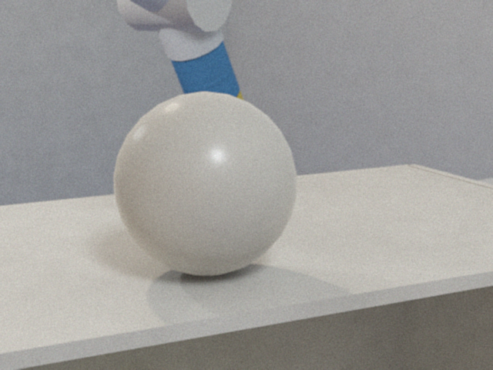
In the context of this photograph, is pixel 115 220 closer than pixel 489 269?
No

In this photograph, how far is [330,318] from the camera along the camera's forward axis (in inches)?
21.27

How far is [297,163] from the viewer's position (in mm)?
3731

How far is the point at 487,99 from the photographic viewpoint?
2.889m

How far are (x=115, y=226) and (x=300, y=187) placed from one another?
0.394 ft

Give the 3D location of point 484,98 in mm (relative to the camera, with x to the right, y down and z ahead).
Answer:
(768, -279, 2899)

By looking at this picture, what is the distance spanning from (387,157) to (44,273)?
3020 millimetres

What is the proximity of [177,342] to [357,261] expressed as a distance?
0.182 m

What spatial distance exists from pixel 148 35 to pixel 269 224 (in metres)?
3.550

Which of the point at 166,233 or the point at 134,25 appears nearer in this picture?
the point at 166,233

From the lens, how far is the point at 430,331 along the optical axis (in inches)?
21.22

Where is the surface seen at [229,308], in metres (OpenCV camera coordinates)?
(-0.006, 0.041, 0.295)

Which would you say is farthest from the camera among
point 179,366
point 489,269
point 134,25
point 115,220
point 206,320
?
point 134,25

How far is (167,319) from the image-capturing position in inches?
11.26

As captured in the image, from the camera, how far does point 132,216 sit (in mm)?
310

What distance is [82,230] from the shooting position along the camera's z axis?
40.0cm

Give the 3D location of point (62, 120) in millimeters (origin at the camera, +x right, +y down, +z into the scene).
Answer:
(-737, -258, 3610)

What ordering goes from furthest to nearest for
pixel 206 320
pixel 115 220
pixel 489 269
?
pixel 115 220 > pixel 489 269 > pixel 206 320

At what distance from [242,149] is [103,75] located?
3461 millimetres

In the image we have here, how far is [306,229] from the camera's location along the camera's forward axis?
1.302 feet

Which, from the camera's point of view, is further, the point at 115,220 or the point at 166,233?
the point at 115,220

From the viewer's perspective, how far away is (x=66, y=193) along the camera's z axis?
367.0 centimetres

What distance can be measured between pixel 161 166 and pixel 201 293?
4.7 cm
